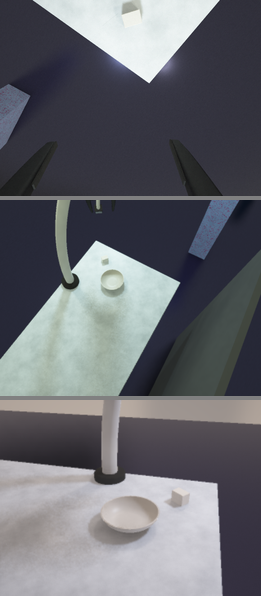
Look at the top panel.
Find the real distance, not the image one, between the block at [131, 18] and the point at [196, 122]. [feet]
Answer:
Around 4.7 feet, point to point.
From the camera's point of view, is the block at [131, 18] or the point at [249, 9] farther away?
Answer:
The point at [249, 9] is more distant.
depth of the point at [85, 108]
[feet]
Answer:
I'd estimate 4.8 feet.
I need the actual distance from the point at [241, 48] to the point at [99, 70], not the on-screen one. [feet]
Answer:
About 3.7 feet.
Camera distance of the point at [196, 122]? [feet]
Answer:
That's 5.1 feet.
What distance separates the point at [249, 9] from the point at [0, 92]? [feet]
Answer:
Straight line: 6.3 feet.
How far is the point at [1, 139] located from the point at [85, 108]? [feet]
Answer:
My estimate is 2.5 feet.
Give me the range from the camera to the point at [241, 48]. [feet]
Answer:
The camera is 4.1 feet from the point at [241, 48].
